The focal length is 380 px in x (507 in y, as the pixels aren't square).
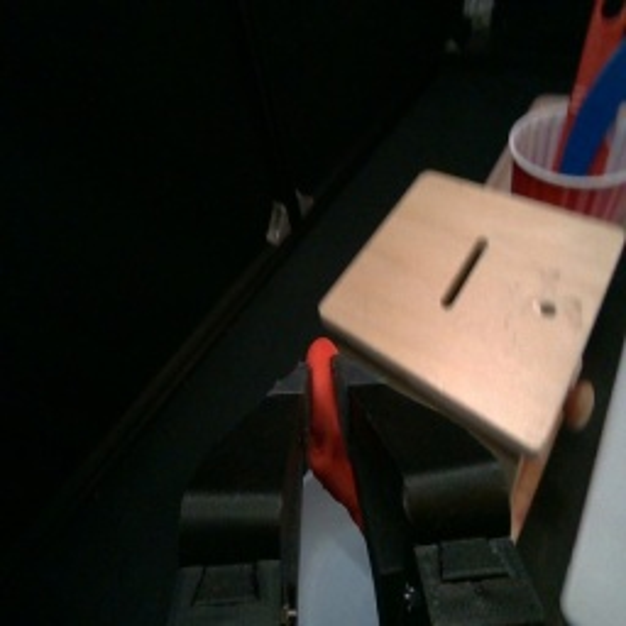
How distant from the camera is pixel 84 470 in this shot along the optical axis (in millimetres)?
370

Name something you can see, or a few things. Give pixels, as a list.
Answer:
- red dough ring (321,412)

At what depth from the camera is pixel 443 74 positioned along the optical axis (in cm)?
70.0

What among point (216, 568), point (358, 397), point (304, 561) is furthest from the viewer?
point (304, 561)

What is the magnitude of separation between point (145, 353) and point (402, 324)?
0.929 feet

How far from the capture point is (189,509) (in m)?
0.070

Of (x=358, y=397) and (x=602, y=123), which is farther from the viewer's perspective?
(x=602, y=123)

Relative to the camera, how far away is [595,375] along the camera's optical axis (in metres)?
0.313

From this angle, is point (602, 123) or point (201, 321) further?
point (201, 321)

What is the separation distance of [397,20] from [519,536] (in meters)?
0.578

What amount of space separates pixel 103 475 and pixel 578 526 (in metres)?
0.407

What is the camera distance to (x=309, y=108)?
0.502m

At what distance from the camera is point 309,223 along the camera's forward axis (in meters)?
0.526

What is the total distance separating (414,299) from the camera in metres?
0.258

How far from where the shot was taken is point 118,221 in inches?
13.94

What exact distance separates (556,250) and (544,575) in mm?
162

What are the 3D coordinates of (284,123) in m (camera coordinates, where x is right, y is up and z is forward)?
(-0.038, 0.183, 0.476)

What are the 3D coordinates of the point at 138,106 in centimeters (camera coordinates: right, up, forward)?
(-16.2, 14.5, 34.5)
